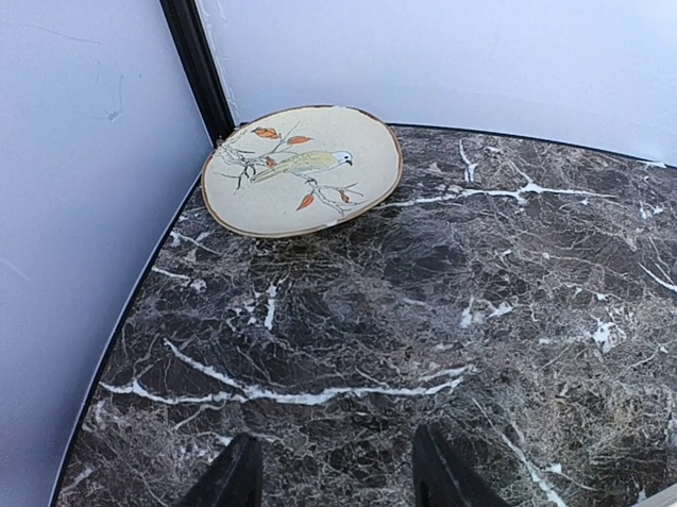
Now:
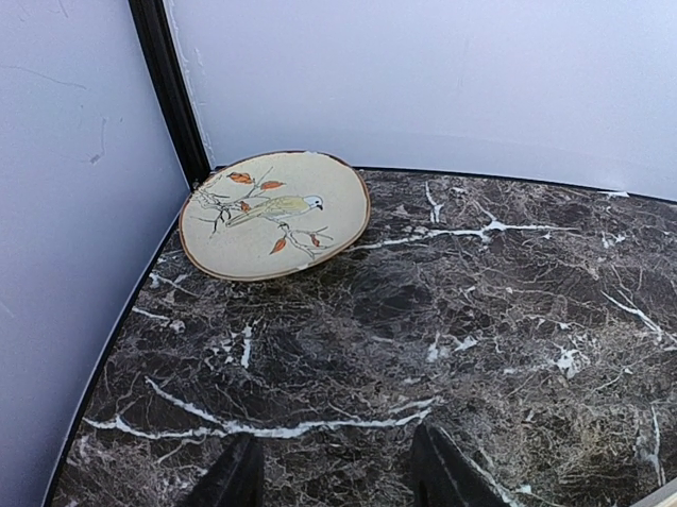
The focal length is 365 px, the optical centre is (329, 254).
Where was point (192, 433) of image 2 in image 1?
[212, 398]
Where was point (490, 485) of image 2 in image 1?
[520, 462]
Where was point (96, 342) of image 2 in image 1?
[115, 304]
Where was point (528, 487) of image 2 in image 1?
[559, 466]
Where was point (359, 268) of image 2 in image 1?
[390, 226]
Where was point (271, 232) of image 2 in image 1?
[298, 187]
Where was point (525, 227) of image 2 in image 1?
[562, 192]
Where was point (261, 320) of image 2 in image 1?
[287, 279]
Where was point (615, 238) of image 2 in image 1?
[653, 209]
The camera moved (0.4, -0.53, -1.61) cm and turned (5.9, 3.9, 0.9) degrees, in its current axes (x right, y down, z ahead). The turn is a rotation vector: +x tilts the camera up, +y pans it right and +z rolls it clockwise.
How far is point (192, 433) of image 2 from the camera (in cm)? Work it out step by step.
In image 1: (212, 398)
Lens distortion: too large to triangulate
Depth by eye ≈ 23.6 cm
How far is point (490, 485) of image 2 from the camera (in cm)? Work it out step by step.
In image 1: (520, 462)
Lens distortion: too large to triangulate
Depth by eye ≈ 19.4 cm
